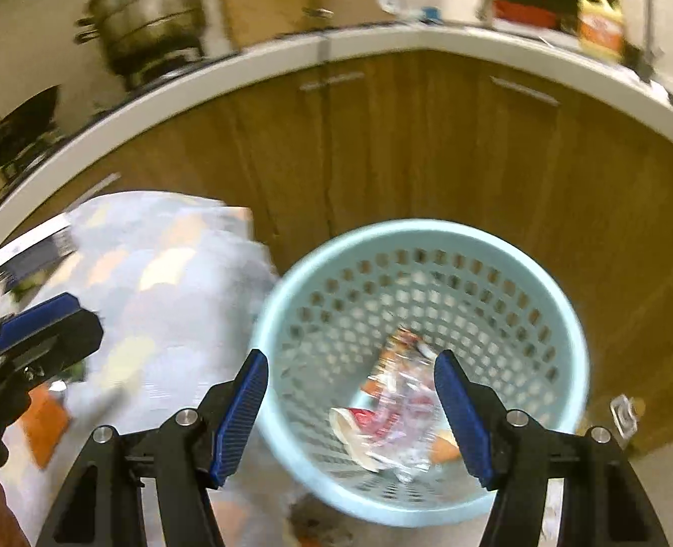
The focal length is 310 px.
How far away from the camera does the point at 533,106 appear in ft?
1.359

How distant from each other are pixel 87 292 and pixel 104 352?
0.089 meters

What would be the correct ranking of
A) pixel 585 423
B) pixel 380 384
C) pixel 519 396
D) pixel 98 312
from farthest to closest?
pixel 585 423, pixel 380 384, pixel 519 396, pixel 98 312

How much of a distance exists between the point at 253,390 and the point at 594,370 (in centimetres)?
80.1

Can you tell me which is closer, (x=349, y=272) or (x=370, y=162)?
(x=349, y=272)

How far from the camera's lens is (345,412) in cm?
34.6

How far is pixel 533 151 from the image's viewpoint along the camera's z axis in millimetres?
471

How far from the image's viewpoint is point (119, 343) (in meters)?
0.190

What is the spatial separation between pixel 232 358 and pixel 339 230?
602 mm

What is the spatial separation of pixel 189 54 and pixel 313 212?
0.524m

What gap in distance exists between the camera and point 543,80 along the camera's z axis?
0.363 m

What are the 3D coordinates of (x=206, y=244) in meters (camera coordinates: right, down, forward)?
(-0.114, -0.026, 0.253)

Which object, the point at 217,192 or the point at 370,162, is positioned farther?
the point at 370,162

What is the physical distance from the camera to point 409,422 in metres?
0.329

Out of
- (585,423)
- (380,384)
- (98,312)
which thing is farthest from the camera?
(585,423)

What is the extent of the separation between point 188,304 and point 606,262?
2.137 feet

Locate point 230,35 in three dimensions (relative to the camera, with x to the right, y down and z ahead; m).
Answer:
(-0.350, -0.761, 0.729)

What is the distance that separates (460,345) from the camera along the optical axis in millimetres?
369

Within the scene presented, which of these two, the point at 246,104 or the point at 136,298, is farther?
the point at 246,104

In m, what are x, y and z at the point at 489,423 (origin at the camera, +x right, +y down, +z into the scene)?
(0.042, 0.041, 0.070)

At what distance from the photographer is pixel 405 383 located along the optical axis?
35.5 cm

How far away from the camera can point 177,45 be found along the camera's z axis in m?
0.479

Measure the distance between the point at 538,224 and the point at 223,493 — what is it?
0.677m
